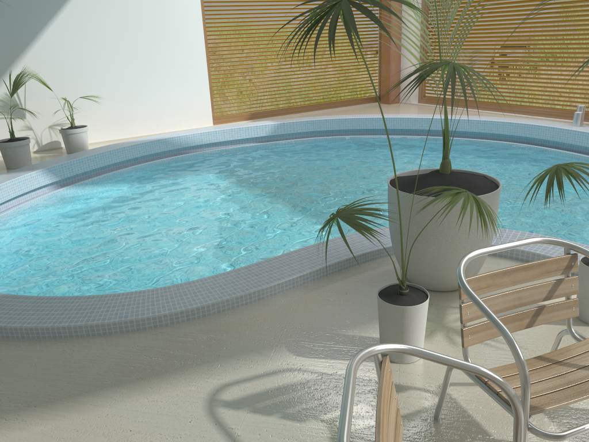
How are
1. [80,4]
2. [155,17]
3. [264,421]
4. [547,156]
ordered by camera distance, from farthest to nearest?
[155,17] > [80,4] > [547,156] > [264,421]

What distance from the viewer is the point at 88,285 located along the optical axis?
402 centimetres

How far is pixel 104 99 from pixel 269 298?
6354 millimetres

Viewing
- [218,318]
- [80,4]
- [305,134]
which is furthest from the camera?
[305,134]

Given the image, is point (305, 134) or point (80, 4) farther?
point (305, 134)

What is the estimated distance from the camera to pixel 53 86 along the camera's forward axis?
780 cm

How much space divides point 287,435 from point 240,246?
106 inches

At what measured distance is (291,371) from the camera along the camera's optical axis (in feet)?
8.07

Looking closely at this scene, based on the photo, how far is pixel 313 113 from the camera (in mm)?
10337

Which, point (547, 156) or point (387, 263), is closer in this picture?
point (387, 263)

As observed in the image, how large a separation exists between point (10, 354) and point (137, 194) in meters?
3.85

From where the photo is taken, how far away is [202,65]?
8.95 meters

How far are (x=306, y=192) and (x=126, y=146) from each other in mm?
3159

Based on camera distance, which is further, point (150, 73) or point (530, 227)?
point (150, 73)

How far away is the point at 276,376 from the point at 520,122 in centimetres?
693

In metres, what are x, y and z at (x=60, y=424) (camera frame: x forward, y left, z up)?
(2.19, 1.00, -0.87)

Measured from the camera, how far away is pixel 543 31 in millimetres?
8648

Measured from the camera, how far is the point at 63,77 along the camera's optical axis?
7841mm

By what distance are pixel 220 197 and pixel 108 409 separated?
397cm

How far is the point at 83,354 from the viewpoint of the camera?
2676mm

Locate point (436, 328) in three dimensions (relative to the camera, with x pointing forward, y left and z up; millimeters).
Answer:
(2752, -765, -579)

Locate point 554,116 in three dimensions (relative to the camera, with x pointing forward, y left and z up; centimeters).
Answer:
(852, -435, 174)

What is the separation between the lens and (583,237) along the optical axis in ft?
14.6
